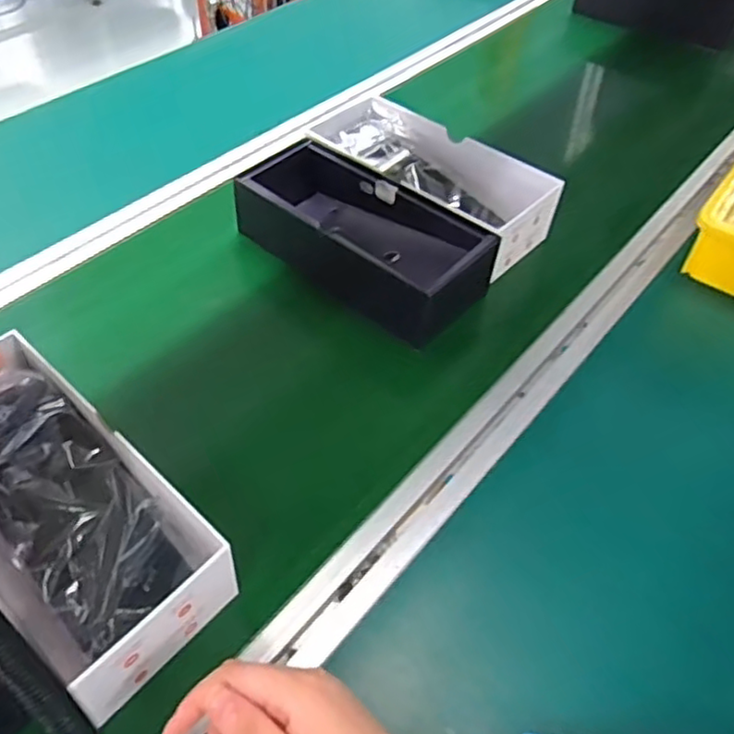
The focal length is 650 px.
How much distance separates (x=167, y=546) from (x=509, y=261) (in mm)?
440

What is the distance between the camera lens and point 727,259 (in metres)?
0.629

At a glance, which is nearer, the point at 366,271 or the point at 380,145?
the point at 366,271

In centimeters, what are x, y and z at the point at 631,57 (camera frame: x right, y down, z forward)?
(45.3, -53.8, 114.4)

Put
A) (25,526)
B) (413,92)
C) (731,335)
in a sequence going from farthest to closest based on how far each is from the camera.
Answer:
(413,92) > (731,335) > (25,526)

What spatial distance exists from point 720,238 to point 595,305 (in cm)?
11.9

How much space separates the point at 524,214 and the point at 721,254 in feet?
0.583

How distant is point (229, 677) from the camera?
35.4 centimetres

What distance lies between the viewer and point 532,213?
2.159ft

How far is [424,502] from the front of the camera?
0.515 meters

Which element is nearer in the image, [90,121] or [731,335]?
[731,335]

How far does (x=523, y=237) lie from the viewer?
0.661m

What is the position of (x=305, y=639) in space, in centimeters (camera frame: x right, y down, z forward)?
(-4.3, 17.9, 44.5)

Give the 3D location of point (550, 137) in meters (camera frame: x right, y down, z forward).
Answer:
(0.370, -0.473, 1.348)

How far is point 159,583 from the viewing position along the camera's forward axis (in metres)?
0.416

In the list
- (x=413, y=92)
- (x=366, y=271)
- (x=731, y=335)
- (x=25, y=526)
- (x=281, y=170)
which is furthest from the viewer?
(x=413, y=92)

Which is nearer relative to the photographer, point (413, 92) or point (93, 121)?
point (93, 121)

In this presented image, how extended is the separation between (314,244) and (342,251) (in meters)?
0.037

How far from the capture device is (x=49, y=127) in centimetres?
114.2

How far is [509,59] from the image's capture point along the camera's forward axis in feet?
4.070

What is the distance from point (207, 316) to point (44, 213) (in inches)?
29.86

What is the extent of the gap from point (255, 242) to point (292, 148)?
0.111 m

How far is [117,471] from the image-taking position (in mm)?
459
